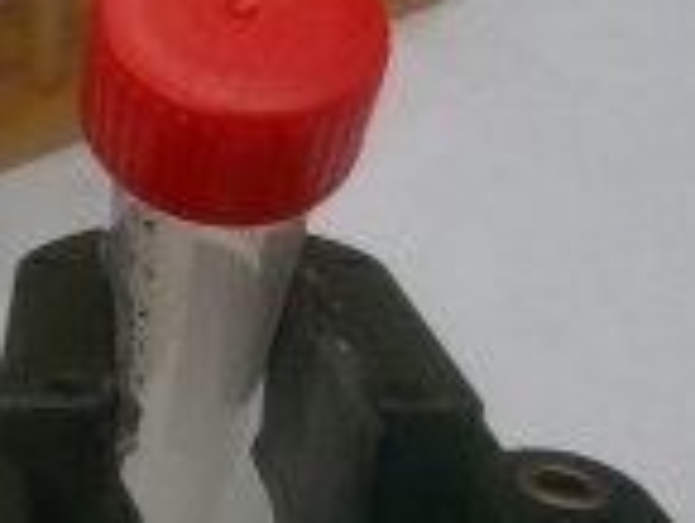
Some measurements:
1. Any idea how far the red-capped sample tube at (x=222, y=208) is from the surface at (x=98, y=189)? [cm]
roughly 22.2cm
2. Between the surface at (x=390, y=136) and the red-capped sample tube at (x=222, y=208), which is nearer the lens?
the red-capped sample tube at (x=222, y=208)
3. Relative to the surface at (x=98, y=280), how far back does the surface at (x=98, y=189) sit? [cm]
roughly 18.5cm
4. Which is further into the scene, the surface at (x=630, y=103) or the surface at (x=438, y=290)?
the surface at (x=630, y=103)
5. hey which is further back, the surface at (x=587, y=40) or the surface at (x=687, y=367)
the surface at (x=587, y=40)
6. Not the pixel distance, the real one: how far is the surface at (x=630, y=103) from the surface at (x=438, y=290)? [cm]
roughly 9.5cm
